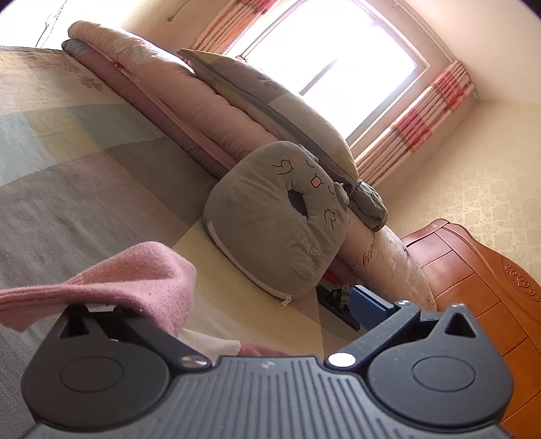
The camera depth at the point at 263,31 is 192 cm.
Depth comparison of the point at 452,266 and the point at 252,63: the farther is the point at 252,63.
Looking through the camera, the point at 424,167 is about 219 cm away.
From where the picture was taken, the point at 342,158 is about 72 cm away.
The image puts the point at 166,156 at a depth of 58 cm.
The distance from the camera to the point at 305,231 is 53 cm.
